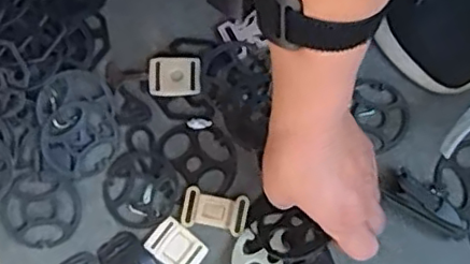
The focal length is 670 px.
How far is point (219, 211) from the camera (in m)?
0.513
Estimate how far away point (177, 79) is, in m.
0.540
